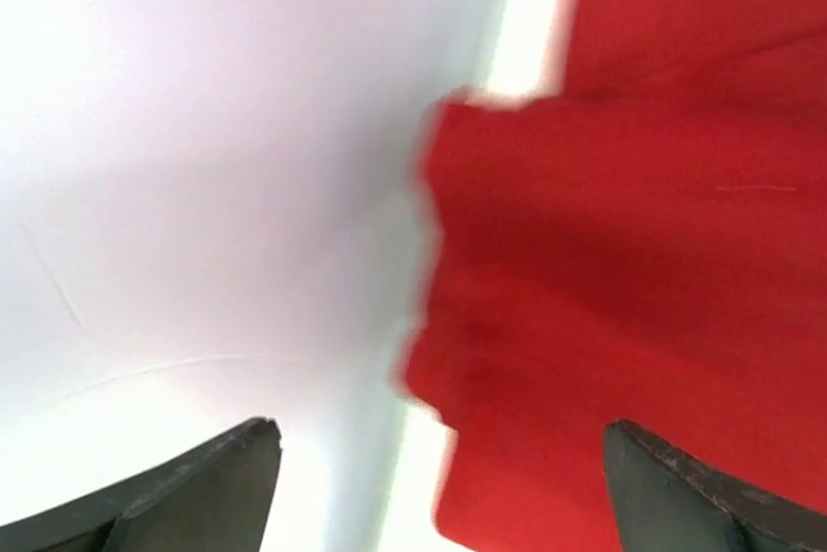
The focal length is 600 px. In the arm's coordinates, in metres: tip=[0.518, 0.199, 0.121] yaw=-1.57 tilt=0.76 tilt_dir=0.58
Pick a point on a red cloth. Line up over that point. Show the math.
Red cloth: at (692, 247)
Spot straight below the gripper: (559, 341)
Offset right in the picture ≈ 0.047 m
Offset up in the picture ≈ 0.038 m
Picture right, in the arm's axes = (cos(yaw), sin(yaw)) = (cos(-1.57), sin(-1.57)) = (0.001, -1.000)
Picture up, in the arm's axes = (-sin(yaw), cos(yaw)) = (1.000, 0.001)
Move = offset right × picture right + offset up × picture up = 0.047 × (0.001, -1.000) + 0.038 × (1.000, 0.001) = (0.038, -0.047) m
Goal = tip + move = (0.518, 0.199) + (0.038, -0.047) = (0.556, 0.152) m
Length of the move = √(0.038² + (-0.047)²) = 0.060 m
Lined up before moving (within 0.02 m)? 0.060 ≥ 0.02, so no
